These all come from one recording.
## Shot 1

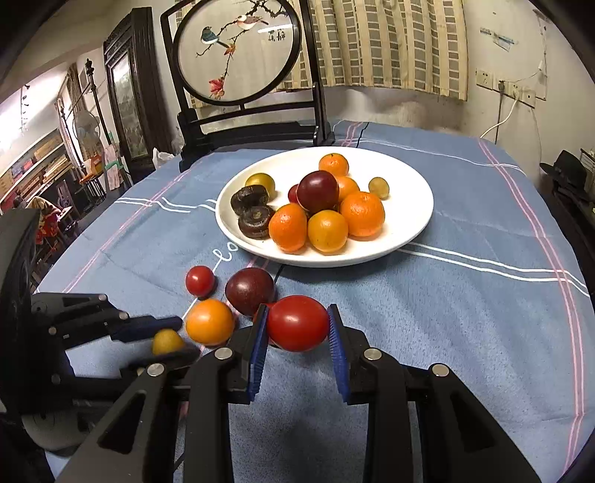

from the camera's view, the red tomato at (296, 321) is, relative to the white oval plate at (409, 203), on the left.
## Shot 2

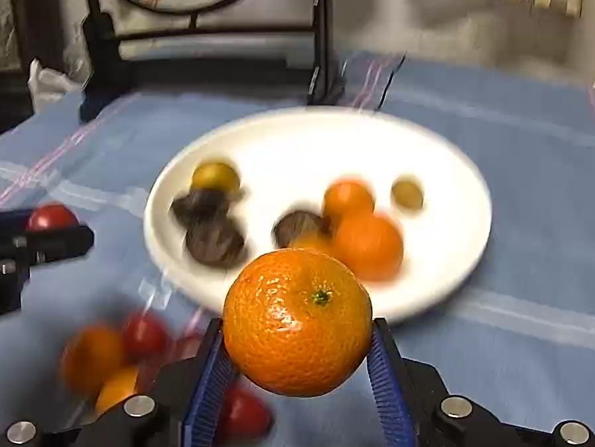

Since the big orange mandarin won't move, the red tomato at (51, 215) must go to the right in the image to meet it.
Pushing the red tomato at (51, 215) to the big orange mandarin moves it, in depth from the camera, closer
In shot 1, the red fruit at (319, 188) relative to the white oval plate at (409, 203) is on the left.
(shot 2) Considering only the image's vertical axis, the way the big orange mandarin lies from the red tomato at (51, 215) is down.
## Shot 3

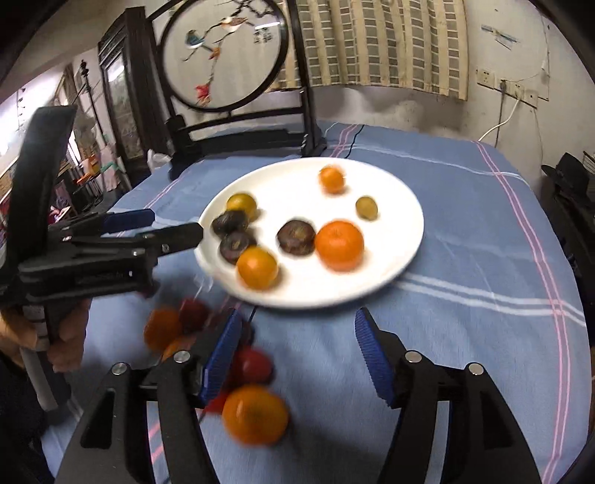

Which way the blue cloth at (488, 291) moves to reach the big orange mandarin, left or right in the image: left.
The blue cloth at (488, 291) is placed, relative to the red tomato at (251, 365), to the right in this shot.
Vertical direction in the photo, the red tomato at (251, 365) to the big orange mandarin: up.
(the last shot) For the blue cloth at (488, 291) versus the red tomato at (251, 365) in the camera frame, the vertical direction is up.
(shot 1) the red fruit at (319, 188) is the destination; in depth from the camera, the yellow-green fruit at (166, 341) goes farther
